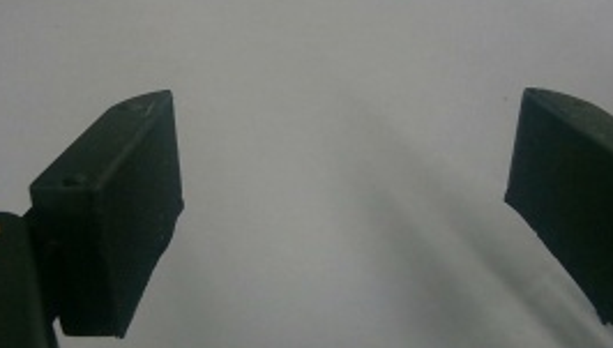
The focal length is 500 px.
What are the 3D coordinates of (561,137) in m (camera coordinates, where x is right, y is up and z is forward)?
(0.045, 0.007, 0.088)

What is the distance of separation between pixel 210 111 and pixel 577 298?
140mm

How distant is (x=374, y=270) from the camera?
15.8 centimetres

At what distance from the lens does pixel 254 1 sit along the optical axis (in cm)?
21.9

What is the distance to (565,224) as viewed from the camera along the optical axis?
8.9 cm

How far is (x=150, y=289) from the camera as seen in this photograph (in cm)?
17.2

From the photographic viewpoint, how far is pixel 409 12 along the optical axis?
19.7 centimetres

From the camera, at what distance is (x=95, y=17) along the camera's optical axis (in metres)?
0.237

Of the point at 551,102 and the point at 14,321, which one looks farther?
the point at 551,102

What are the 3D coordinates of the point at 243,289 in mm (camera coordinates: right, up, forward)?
(-20, -37, 165)

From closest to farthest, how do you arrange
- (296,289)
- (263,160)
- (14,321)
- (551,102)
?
(14,321) → (551,102) → (296,289) → (263,160)

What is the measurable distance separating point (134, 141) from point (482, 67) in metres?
0.138

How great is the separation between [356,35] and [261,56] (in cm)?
4.0

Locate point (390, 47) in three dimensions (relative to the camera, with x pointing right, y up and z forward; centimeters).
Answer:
(3.3, 5.0, 19.2)

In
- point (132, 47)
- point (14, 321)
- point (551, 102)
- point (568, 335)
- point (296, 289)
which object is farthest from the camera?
point (132, 47)

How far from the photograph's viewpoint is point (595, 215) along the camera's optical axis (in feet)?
0.264

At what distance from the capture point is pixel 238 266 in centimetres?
16.8

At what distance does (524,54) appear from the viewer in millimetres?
178

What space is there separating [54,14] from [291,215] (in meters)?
0.169

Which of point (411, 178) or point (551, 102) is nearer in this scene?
point (551, 102)

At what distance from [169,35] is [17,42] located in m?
0.083

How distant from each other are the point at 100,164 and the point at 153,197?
0.017 m
